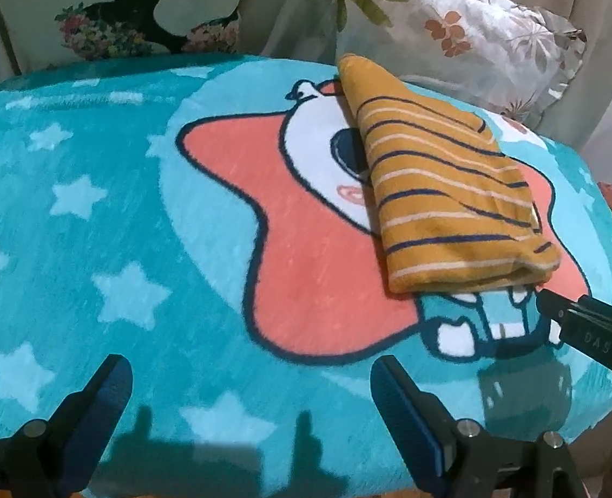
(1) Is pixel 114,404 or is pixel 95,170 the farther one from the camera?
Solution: Pixel 95,170
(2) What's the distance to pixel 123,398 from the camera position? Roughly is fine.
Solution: About 9 centimeters
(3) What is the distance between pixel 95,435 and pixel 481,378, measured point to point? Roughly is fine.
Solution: About 26 centimeters
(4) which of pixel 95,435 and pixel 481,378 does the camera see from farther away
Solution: Pixel 481,378
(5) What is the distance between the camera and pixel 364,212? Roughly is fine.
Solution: About 29 centimeters
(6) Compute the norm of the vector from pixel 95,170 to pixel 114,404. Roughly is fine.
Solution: About 25 centimeters
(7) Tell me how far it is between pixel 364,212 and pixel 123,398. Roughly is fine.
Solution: About 24 centimeters
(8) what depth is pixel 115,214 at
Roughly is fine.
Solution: About 24 centimeters
